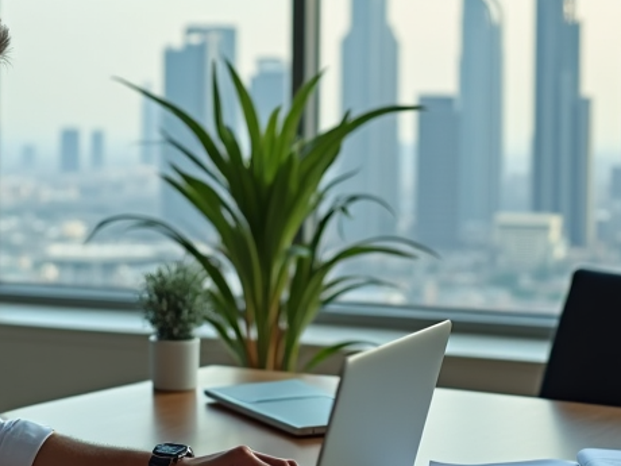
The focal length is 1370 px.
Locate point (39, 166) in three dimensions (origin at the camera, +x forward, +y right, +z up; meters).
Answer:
(4.85, -0.97, 0.24)

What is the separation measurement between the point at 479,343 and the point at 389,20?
105 centimetres

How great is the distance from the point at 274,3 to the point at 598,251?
131 centimetres

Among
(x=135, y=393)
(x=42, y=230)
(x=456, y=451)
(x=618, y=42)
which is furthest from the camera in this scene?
(x=42, y=230)

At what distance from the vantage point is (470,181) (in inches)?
170

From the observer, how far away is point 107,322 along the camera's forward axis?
451cm

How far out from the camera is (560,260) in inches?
167

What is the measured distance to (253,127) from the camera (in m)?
3.75

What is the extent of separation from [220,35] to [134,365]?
3.77ft

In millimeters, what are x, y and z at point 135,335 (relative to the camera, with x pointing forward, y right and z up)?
(4283, -547, -322)

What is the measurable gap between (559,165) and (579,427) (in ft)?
6.28

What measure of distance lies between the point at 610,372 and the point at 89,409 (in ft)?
3.77

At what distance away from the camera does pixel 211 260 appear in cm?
379

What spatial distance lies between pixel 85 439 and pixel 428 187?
2.37 metres

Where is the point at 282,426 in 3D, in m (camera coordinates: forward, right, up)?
(2.27, -0.05, -0.32)

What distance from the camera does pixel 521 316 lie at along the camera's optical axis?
14.0ft

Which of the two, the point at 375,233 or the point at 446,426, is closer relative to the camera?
the point at 446,426

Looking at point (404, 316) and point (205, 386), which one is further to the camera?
point (404, 316)

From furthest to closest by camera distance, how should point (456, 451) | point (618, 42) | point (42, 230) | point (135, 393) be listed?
point (42, 230), point (618, 42), point (135, 393), point (456, 451)

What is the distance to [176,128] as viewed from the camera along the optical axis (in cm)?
467

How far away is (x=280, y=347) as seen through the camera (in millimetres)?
3840

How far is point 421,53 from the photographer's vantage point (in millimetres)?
4337

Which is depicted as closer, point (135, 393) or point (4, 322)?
point (135, 393)
